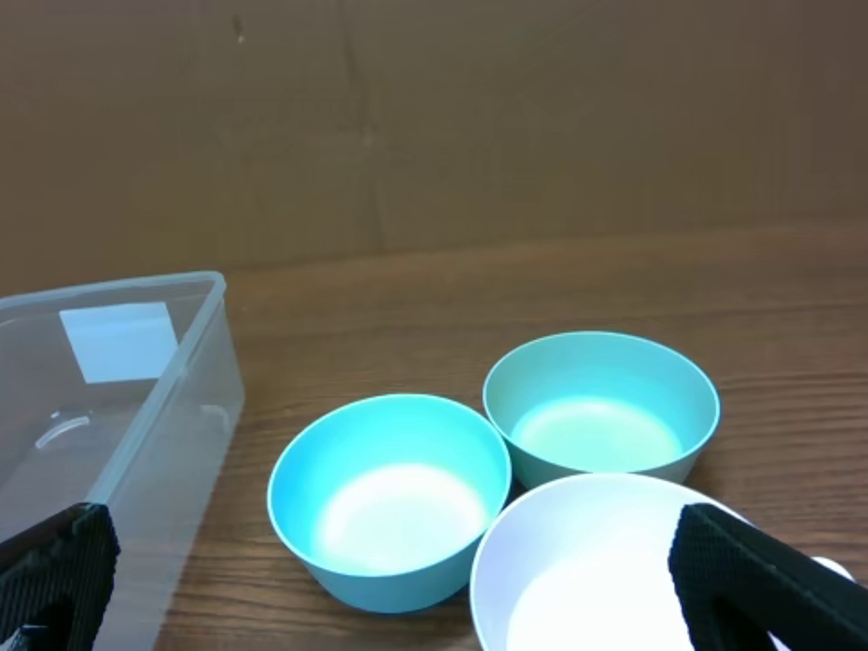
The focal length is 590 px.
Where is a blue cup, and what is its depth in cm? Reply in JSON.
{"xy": [393, 472], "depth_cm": 34.2}
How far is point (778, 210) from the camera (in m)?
0.566
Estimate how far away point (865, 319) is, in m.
0.409
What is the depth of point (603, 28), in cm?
50.5
